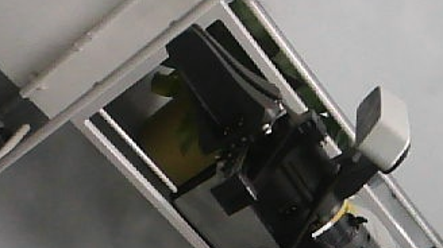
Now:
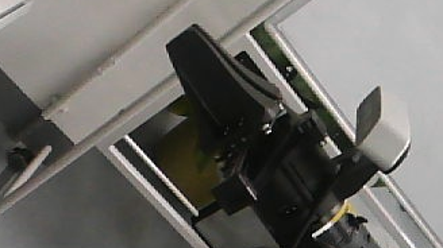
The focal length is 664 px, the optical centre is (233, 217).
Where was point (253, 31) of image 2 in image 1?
[229, 1]
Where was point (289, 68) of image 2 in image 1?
[267, 38]
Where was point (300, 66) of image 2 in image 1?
[277, 35]
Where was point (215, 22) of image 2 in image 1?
out of view
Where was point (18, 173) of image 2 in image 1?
out of view
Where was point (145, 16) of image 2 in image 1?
out of view
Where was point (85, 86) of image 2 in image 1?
[63, 63]
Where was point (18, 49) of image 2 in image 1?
out of view
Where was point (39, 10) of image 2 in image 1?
out of view
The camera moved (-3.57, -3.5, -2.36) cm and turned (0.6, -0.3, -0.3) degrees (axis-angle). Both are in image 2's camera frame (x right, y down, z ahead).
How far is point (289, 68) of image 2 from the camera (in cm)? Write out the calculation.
Match in image 1: (267, 38)
Lens distortion: small
Corrected for the turn = (267, 38) rotated by (-0.6, 0.3, 0.3) degrees = (271, 46)
Disparity in y = 46 − 68 = -22 px
Pixels from centre = 46 − 217 = -171 px
Depth = (focal length × move down − pixels from centre × move ahead) ÷ disparity = (664 × (-3.5) − (-171) × (-2.36)) ÷ (-22) = (-2324 − 403.56) ÷ (-22) = -2727.56 ÷ (-22) = 124.0 cm
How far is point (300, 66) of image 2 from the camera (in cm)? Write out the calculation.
Match in image 1: (277, 35)
Lens distortion: small
Corrected for the turn = (277, 35) rotated by (-0.6, 0.3, 0.3) degrees = (281, 43)
Disparity in y = 43 − 66 = -23 px
Pixels from centre = 43 − 217 = -174 px
Depth = (focal length × move down − pixels from centre × move ahead) ÷ disparity = (664 × (-3.5) − (-174) × (-2.36)) ÷ (-23) = (-2324 − 410.64) ÷ (-23) = -2734.64 ÷ (-23) = 118.9 cm
